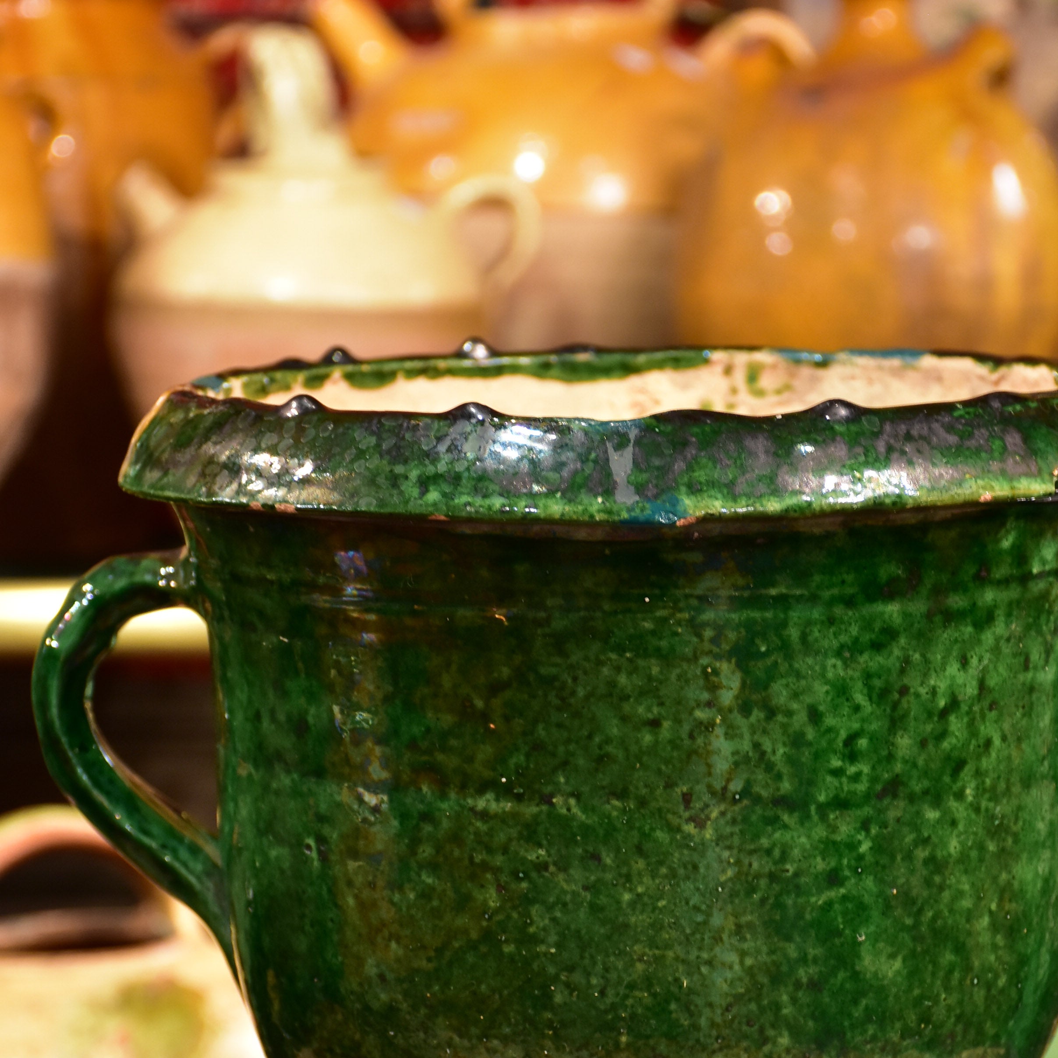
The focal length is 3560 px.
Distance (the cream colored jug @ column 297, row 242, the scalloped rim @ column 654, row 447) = 81.8 cm
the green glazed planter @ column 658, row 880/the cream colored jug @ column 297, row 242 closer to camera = the green glazed planter
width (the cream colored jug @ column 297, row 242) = 18.6 cm
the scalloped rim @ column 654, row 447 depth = 76.6 cm
